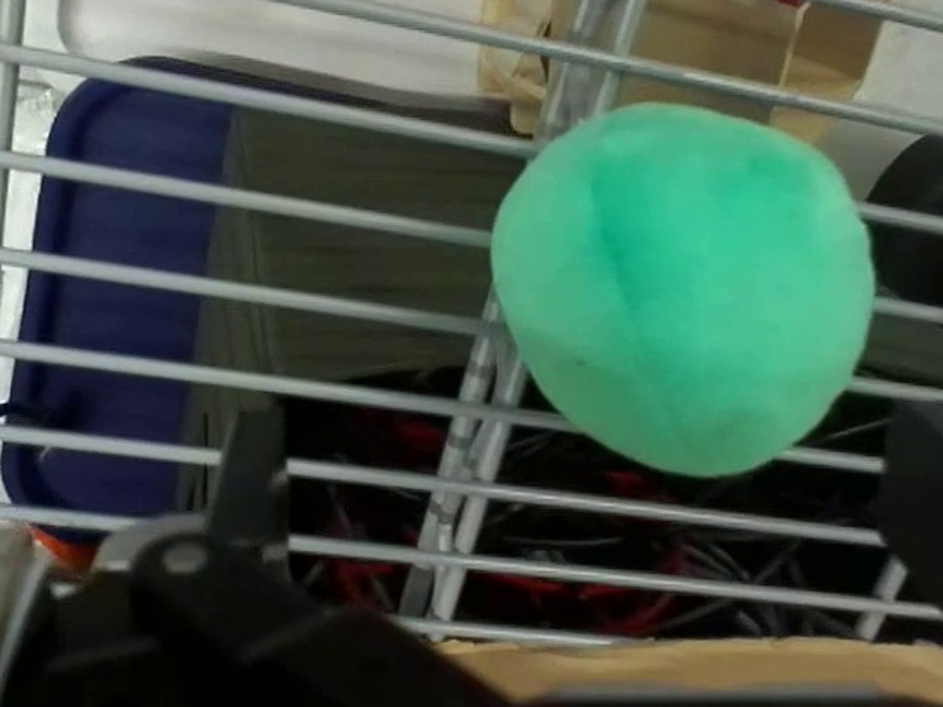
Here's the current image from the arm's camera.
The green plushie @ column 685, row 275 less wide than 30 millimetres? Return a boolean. false
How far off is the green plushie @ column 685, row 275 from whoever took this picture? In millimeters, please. 170 millimetres
